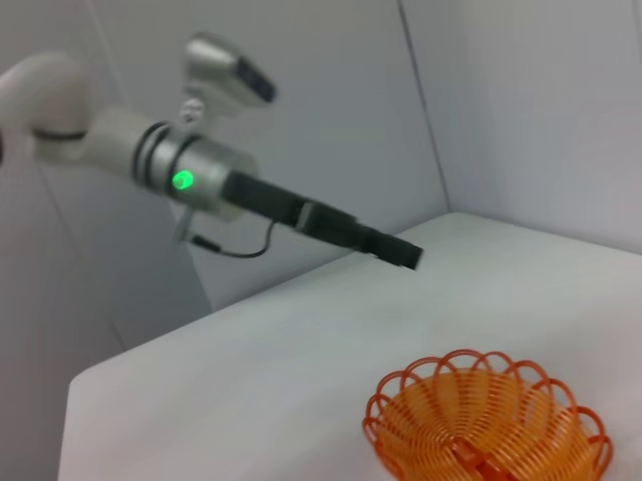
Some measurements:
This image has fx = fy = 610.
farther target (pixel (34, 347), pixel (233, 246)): pixel (34, 347)
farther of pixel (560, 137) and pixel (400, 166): pixel (400, 166)
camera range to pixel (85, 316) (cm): 117.2
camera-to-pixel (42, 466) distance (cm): 120.2
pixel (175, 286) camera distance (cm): 120.6
